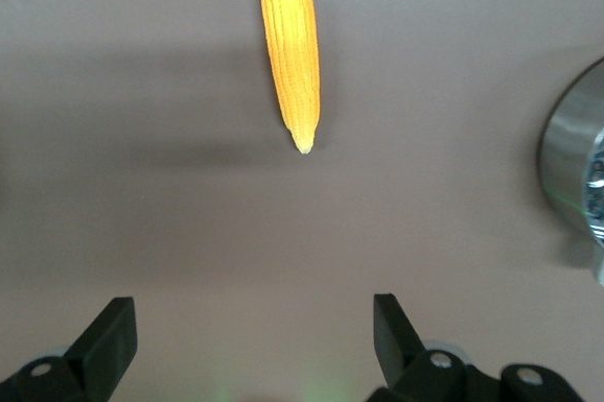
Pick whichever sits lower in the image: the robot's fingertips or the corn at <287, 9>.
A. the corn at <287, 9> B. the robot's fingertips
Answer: B
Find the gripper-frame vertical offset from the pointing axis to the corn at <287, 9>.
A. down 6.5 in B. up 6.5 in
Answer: B
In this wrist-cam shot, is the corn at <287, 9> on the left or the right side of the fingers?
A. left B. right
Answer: B
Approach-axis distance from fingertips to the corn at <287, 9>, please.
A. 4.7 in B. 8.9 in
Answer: B
